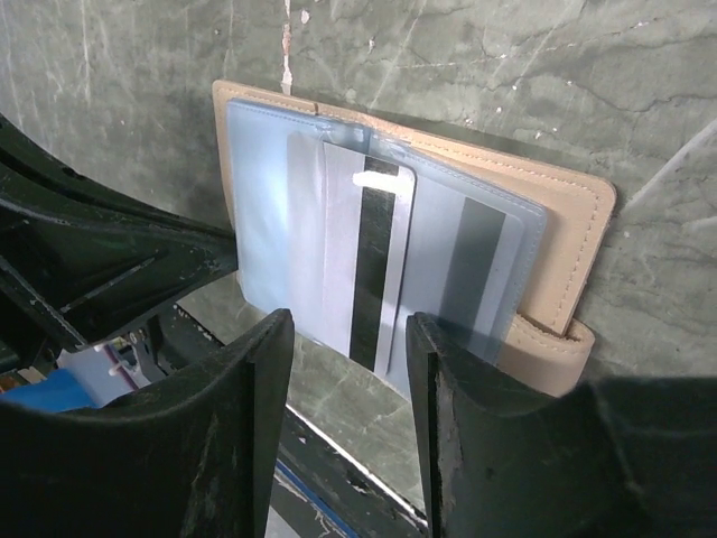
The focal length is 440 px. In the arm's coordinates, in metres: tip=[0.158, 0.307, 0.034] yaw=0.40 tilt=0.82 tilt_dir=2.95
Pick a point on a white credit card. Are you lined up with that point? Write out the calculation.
White credit card: at (375, 270)
Where the gripper would land, going straight down: (380, 302)
Offset right in the image ~ -0.002 m
Offset up in the image ~ 0.013 m
Image right, in the arm's axes = (cos(yaw), sin(yaw)) = (cos(0.40), sin(0.40)) = (0.921, 0.389)
Image up, in the arm's axes = (-sin(yaw), cos(yaw)) = (-0.389, 0.921)
Move = offset right * image right + offset up * image up = -0.002 * (0.921, 0.389) + 0.013 * (-0.389, 0.921) = (-0.007, 0.011) m
New position = tip + move = (0.158, 0.307) + (-0.007, 0.011) = (0.151, 0.318) m
Distance to move = sqrt((-0.007)**2 + 0.011**2) = 0.013 m
Lined up (within 0.02 m)? 0.013 < 0.02, so yes
